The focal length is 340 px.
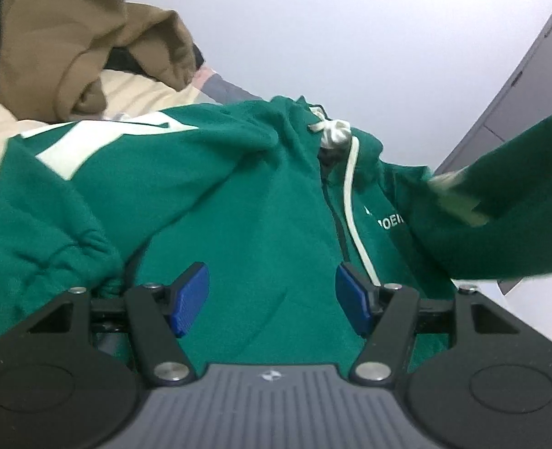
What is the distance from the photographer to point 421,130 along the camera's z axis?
177.4 centimetres

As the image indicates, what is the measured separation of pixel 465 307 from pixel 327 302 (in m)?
0.284

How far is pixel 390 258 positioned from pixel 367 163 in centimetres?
20.0

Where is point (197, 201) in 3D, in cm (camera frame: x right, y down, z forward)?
(-8.3, -2.4, 35.2)

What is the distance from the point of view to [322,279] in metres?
0.387

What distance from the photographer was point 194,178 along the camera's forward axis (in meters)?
0.334

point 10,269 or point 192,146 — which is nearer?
point 10,269

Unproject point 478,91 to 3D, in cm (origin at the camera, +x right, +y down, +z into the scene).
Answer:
(119.3, -74.7, 162.1)

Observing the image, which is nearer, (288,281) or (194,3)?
(288,281)

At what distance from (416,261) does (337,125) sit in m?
0.316

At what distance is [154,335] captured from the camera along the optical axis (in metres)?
0.076

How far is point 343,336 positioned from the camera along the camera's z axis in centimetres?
33.5

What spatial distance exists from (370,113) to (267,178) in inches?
56.98

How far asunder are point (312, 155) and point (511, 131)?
153.1 cm

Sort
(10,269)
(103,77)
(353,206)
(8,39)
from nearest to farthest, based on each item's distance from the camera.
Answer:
(10,269) < (8,39) < (103,77) < (353,206)

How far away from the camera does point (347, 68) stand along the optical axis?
157.5 cm

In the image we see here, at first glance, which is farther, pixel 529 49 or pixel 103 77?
pixel 529 49

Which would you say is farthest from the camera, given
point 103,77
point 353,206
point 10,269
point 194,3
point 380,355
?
point 194,3

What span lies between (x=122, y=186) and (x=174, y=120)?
6.25 inches

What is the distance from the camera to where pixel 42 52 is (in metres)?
0.286

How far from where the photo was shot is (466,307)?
86mm

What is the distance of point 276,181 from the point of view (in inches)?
18.66

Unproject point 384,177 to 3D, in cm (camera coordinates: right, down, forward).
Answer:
(21.1, -8.9, 63.2)
